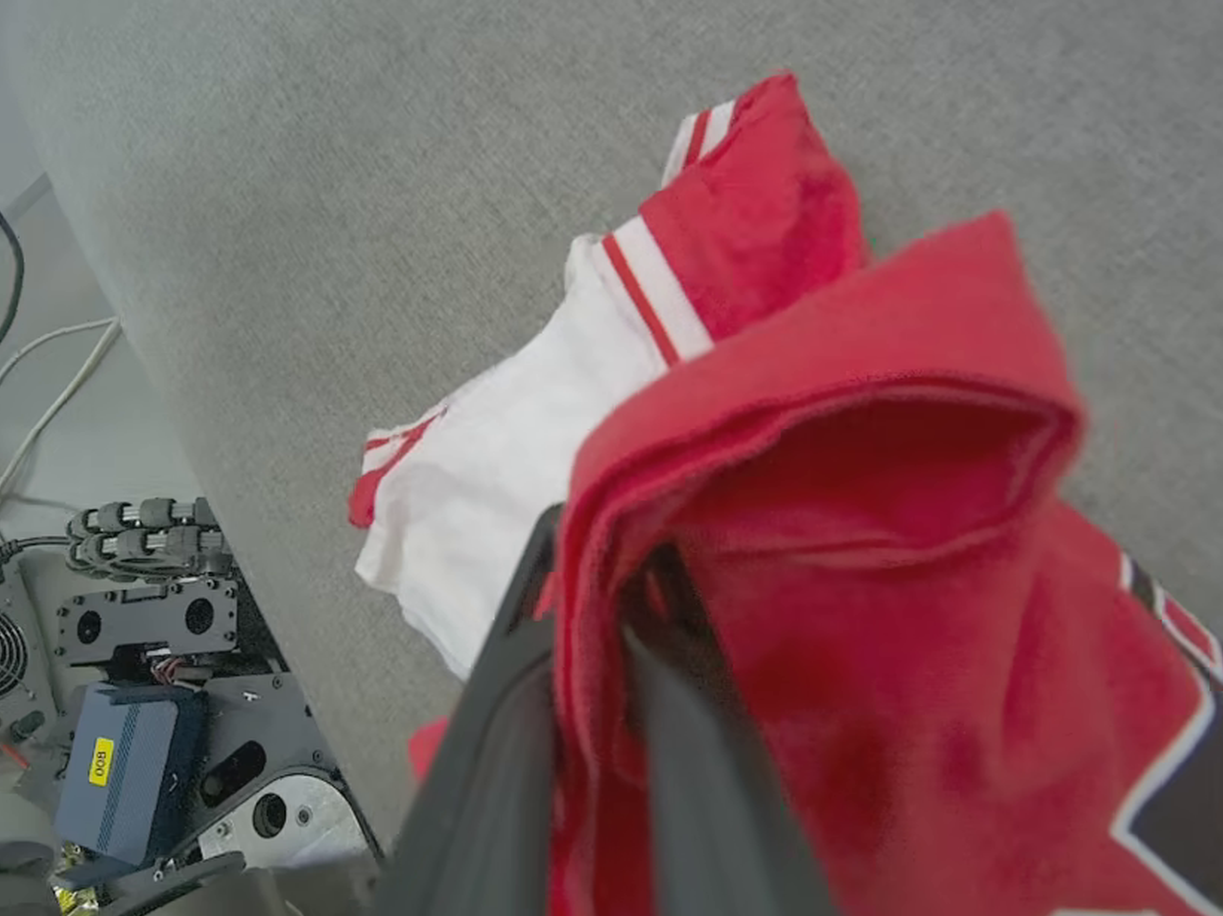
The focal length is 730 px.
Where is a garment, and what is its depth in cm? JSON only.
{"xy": [739, 237], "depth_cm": 17.9}
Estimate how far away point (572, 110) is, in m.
0.238
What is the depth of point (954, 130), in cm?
19.6
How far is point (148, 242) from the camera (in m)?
0.309
